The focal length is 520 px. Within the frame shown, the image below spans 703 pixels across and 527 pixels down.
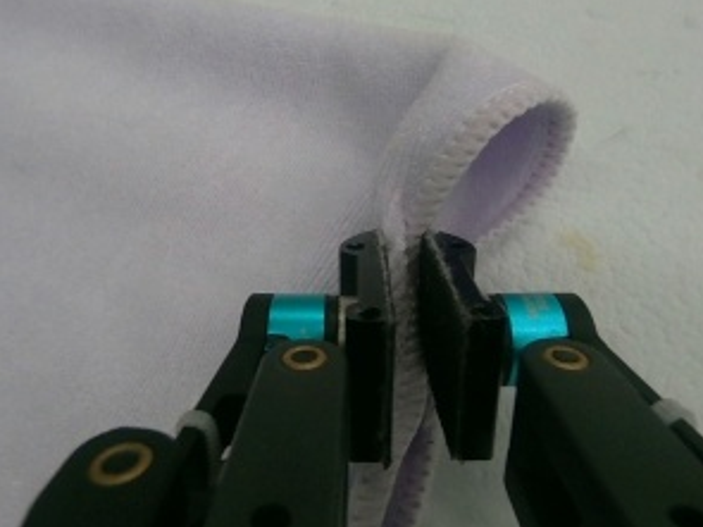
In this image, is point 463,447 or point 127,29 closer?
point 463,447

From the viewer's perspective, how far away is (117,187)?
0.14 metres

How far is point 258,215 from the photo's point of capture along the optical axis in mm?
123

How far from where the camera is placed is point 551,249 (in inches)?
4.55

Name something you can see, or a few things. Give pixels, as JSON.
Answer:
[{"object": "looped hem", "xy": [511, 139]}]

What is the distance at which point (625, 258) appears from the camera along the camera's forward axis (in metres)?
0.11

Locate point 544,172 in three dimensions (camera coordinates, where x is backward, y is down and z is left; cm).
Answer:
(-10.9, -1.9, -4.1)

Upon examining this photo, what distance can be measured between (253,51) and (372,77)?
1.42 inches

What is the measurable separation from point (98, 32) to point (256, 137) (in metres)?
0.07

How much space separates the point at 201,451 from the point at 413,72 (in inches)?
4.45

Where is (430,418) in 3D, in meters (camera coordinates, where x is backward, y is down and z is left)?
(-0.091, 0.027, -0.014)

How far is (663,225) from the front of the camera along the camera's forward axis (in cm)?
11.4

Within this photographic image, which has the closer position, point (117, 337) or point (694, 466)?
point (694, 466)

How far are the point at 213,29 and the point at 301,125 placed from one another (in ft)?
0.13

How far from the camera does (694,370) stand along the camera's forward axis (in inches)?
3.96

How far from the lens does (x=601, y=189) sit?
0.394 ft

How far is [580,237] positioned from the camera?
0.380ft

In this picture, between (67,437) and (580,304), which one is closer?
(580,304)
